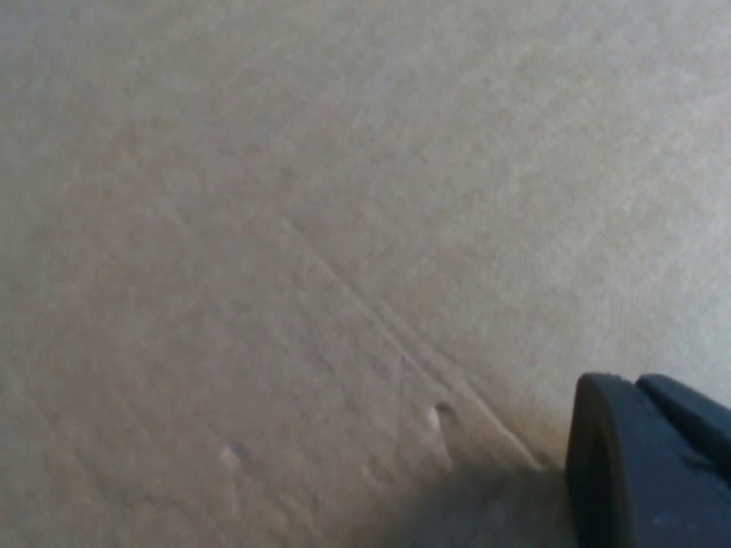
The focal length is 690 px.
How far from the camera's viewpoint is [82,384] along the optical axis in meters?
0.101

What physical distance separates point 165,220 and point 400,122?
4.7cm

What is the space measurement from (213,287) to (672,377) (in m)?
0.075

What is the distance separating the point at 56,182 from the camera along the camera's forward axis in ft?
0.382

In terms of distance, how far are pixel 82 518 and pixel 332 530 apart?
0.109 feet

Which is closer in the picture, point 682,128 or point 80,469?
point 80,469

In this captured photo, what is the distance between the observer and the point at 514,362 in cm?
11.1

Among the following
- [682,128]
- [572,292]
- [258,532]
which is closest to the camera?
[258,532]

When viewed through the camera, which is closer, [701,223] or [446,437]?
[446,437]

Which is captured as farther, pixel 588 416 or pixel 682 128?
pixel 682 128

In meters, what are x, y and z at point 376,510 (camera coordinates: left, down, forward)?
(-0.001, 0.032, 0.098)

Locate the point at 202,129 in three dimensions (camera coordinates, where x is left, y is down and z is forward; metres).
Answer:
(0.030, -0.027, 0.125)

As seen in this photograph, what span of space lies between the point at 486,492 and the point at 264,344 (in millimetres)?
40

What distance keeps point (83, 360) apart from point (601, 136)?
0.330 feet

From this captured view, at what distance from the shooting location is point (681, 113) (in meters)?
0.140

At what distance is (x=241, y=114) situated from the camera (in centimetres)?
12.7

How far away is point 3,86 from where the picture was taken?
12.5 cm

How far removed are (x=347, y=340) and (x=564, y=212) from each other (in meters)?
0.047

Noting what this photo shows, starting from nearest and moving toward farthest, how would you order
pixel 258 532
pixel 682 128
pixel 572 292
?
pixel 258 532, pixel 572 292, pixel 682 128

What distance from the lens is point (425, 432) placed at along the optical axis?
0.340ft

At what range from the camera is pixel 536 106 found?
13.7cm

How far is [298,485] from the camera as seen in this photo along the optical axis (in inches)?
3.86

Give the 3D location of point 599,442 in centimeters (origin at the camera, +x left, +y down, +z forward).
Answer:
(-3.2, 2.3, 9.8)
